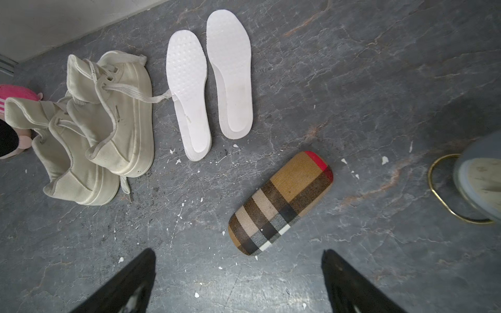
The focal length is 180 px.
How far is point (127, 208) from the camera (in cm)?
33.6
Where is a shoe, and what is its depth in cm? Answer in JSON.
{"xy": [82, 183], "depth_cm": 29.8}
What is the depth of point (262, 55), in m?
0.306
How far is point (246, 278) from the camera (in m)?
0.255
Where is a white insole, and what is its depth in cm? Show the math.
Pixel: (228, 42)
Endpoints: (214, 75), (250, 72)
Size in pixels = √((250 − 214)² + (75 − 72)²) = 36 px
True size ≈ 6.4 cm
Distance = focal length × true size / size in pixels = 180 × 6.4 / 36 = 32.0 cm
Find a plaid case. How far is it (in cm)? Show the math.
Pixel: (280, 202)
Endpoints: (235, 245), (324, 162)
Size in pixels = √((324 − 235)² + (245 − 162)²) = 122 px
True size ≈ 15.5 cm
Distance = focal length × true size / size in pixels = 180 × 15.5 / 122 = 22.9 cm
